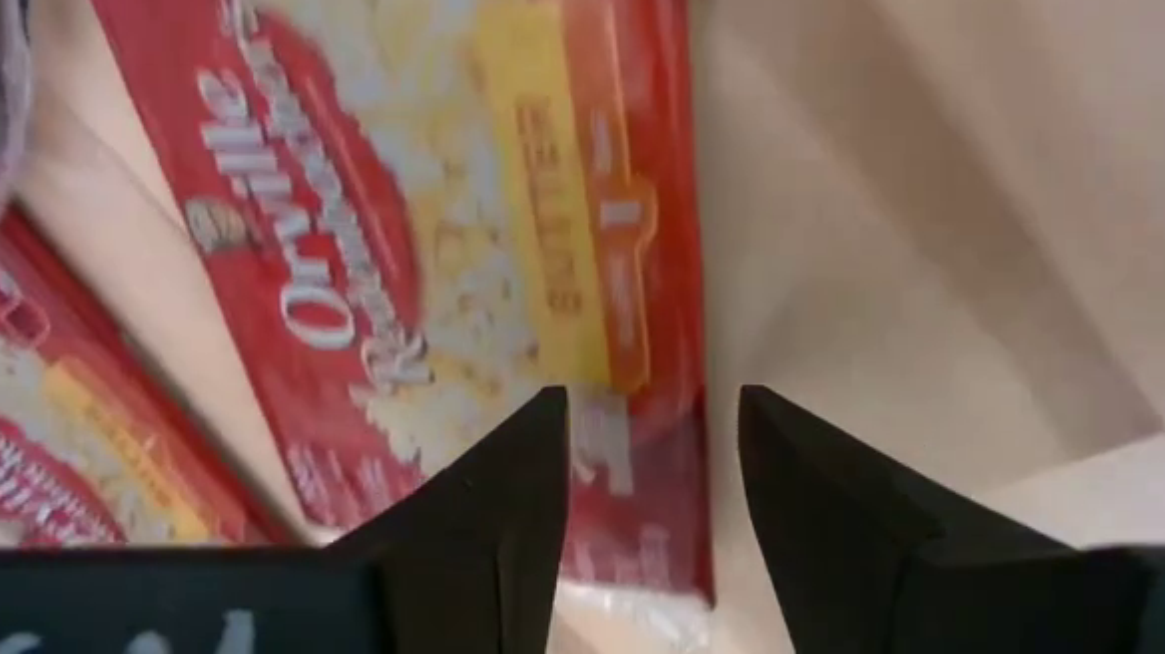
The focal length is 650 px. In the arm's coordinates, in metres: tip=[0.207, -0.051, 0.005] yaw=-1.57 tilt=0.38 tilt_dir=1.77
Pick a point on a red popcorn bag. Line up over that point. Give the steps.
Red popcorn bag: pixel (96, 473)
Going straight down, the gripper lands at: (662, 408)
Gap right in the picture ≈ -0.170 m
Gap up in the picture ≈ -0.064 m
Picture right, in the arm's axes = (cos(yaw), sin(yaw)) = (cos(-1.57), sin(-1.57)) = (0.001, -1.000)
Picture up, in the arm's axes = (-sin(yaw), cos(yaw)) = (1.000, 0.001)
Move = gap right × picture right + gap up × picture up = -0.170 × (0.001, -1.000) + (-0.064) × (1.000, 0.001) = (-0.064, 0.170) m
New position = tip + move = (0.207, -0.051) + (-0.064, 0.170) = (0.143, 0.119) m
Distance to move = √((-0.064)² + 0.170²) = 0.182 m
Lined up before the move (within 0.02 m)? 0.182 ≥ 0.02, so no
